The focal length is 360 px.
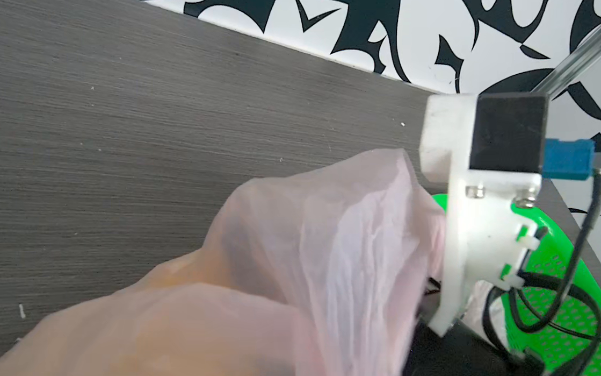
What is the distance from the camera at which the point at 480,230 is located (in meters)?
0.143

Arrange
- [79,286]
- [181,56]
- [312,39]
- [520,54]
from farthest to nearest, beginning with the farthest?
[520,54] → [312,39] → [181,56] → [79,286]

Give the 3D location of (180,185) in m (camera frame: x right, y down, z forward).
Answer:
(-0.117, -0.001, 0.366)

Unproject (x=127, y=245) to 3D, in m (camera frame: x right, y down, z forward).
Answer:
(-0.145, 0.046, 0.311)

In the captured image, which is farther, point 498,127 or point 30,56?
point 30,56

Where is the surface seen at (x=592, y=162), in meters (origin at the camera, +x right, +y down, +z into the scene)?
(0.109, -0.009, 0.128)

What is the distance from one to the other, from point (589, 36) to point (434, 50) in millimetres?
356

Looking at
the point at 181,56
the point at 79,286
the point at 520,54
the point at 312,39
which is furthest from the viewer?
the point at 520,54

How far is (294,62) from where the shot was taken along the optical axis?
22.41 inches

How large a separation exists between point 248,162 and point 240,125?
5.2 centimetres

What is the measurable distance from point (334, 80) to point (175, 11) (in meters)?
0.248

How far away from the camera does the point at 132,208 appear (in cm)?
33.2

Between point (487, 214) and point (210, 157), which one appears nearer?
point (487, 214)

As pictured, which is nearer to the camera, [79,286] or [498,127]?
[498,127]

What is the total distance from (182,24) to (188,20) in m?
0.014

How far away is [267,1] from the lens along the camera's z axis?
0.563 m

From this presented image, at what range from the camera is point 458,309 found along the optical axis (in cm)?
13.0

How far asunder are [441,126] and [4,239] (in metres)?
0.312

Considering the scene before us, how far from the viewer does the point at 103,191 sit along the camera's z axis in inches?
12.98

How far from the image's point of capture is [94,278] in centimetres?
28.7

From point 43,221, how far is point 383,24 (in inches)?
22.06

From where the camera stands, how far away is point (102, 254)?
29.9 centimetres

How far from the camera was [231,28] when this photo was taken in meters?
0.580
